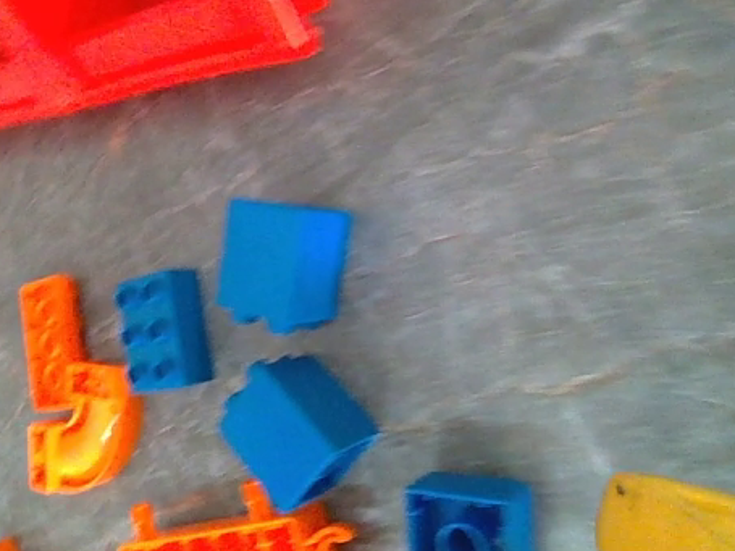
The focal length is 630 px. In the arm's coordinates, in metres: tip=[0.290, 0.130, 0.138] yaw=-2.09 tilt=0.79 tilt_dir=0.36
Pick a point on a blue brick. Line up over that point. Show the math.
Blue brick: at (472, 522)
Spot straight below the gripper: (528, 388)
Error right in the image ~ -0.011 m
Error up in the image ~ -0.036 m
Image right, in the arm's axes = (cos(yaw), sin(yaw)) = (cos(-2.09), sin(-2.09)) = (-0.496, -0.868)
Image up, in the arm's axes = (-sin(yaw), cos(yaw)) = (0.868, -0.496)
Move = error right * image right + error up * image up = -0.011 * (-0.496, -0.868) + (-0.036) * (0.868, -0.496) = (-0.026, 0.027) m
New position = tip + move = (0.290, 0.130) + (-0.026, 0.027) = (0.264, 0.157) m
Distance to move = sqrt((-0.026)**2 + 0.027**2) = 0.037 m
Lined up already (within 0.02 m)? 0.037 >= 0.02, so no
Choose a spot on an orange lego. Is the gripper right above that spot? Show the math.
Orange lego: at (76, 453)
Spot straight below the gripper: (528, 388)
Error right in the image ~ -0.204 m
Error up in the image ~ -0.050 m
Image right, in the arm's axes = (cos(yaw), sin(yaw)) = (cos(-2.09), sin(-2.09)) = (-0.496, -0.868)
Image up, in the arm's axes = (-sin(yaw), cos(yaw)) = (0.868, -0.496)
Move = error right * image right + error up * image up = -0.204 * (-0.496, -0.868) + (-0.050) * (0.868, -0.496) = (0.058, 0.202) m
New position = tip + move = (0.290, 0.130) + (0.058, 0.202) = (0.348, 0.332) m
Distance to move = sqrt(0.058**2 + 0.202**2) = 0.210 m
Lined up (within 0.02 m)? 0.210 >= 0.02, so no
